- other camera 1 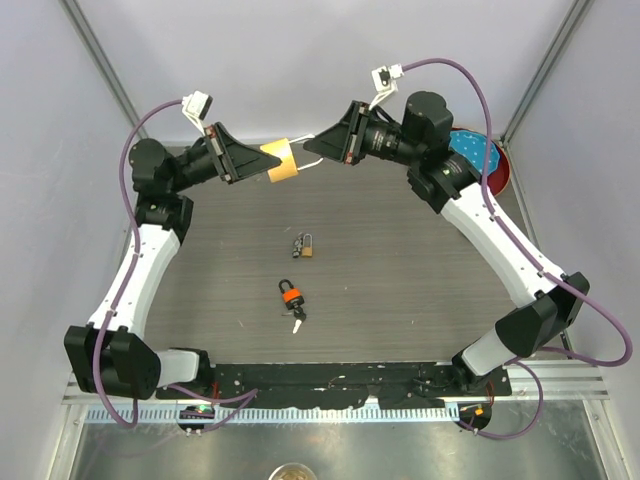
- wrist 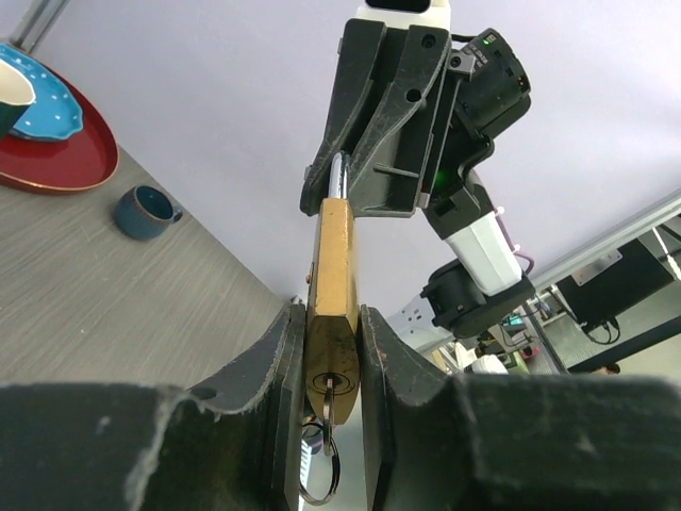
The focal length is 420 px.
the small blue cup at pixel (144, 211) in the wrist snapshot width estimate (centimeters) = 10
